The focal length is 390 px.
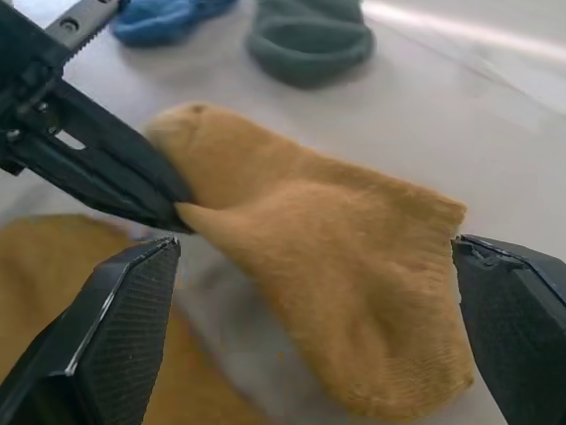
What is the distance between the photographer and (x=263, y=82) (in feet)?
0.77

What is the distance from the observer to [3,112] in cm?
12.5

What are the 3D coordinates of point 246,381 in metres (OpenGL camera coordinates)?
(-0.012, -0.058, -0.132)

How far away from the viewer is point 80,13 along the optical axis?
14.4 cm

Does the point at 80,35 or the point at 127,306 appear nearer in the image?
the point at 127,306

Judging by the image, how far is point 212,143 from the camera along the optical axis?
172 millimetres

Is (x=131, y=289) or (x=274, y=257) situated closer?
(x=131, y=289)

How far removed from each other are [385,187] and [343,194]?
17 mm

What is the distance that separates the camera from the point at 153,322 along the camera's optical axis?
0.08 meters

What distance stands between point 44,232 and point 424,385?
0.16m

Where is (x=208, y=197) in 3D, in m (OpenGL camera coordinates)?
(-0.032, 0.007, -0.164)

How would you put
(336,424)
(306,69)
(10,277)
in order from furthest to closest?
(306,69), (10,277), (336,424)

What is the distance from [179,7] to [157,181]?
0.17 meters

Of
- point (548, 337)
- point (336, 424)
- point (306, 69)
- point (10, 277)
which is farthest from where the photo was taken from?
point (306, 69)

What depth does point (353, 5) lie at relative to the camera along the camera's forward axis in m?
0.27

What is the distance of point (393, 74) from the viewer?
24.2cm

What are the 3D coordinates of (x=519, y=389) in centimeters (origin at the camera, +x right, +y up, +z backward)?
(4.3, -3.3, -7.1)

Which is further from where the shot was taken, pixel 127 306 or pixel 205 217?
pixel 205 217

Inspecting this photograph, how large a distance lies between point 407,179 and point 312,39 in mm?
106

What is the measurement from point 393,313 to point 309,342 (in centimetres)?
2.9

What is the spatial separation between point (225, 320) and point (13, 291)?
0.08 m

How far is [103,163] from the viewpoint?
145 millimetres

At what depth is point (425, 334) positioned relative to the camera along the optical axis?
0.12 meters
